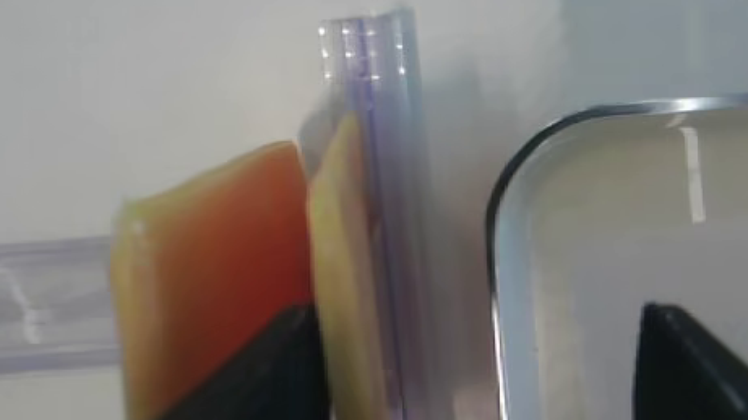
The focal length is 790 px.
On the wrist cam picture, the cheese at pixel <223, 271> is away from where the fingers aim, vertically, by 0.006 m up.
The side of the gripper that the cheese at pixel <223, 271> is on is the left.
The approach-axis offset between the TCP and the cheese at pixel <223, 271> is 0.009 m.
